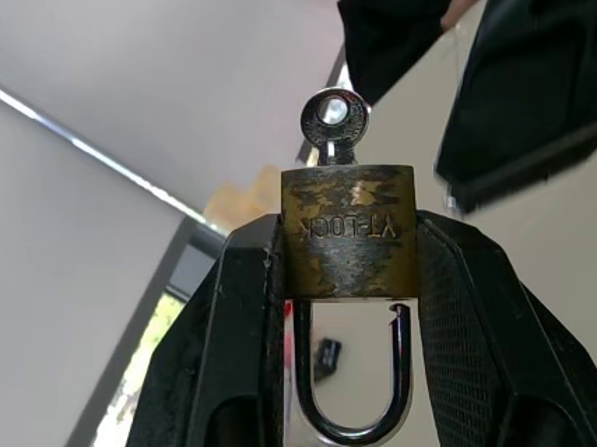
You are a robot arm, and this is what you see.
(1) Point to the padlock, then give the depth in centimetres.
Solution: (347,231), 9.4 centimetres
